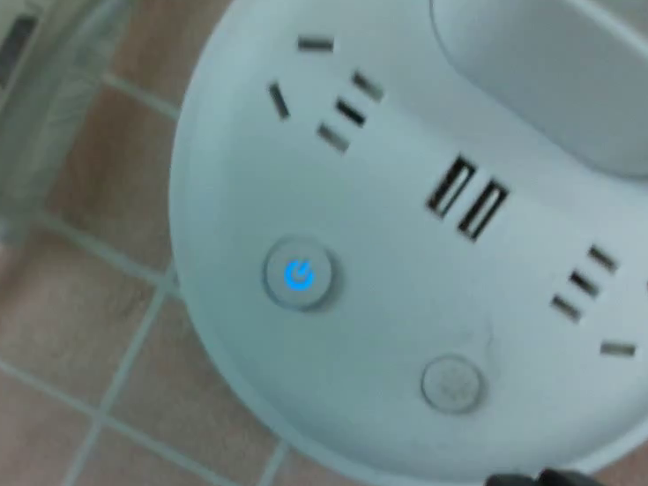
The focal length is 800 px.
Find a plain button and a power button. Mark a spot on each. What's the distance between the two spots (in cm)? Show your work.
Plain button: pixel (453, 383), depth ≈ 17.9 cm
Power button: pixel (297, 276), depth ≈ 17.9 cm
Difference across the image ≈ 4.2 cm
Depth difference = 17.9 - 17.9 = 0.0 cm
Distance = sqrt(difference across the image^2 + depth difference^2) = sqrt(4.2^2 + 0.0^2) = 4.2 cm
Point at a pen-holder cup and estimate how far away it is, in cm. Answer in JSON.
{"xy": [597, 75], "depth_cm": 13.3}
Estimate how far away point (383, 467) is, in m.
0.19
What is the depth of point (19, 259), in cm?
21.5
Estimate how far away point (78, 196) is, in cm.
21.2
